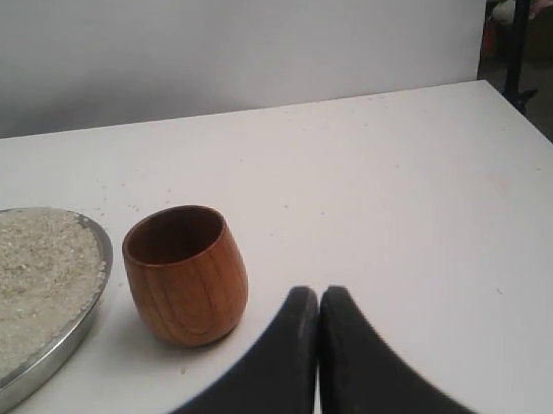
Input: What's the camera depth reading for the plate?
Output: 32.6 cm
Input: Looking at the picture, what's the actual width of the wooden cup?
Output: 7.3 cm
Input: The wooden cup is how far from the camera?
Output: 30.8 cm
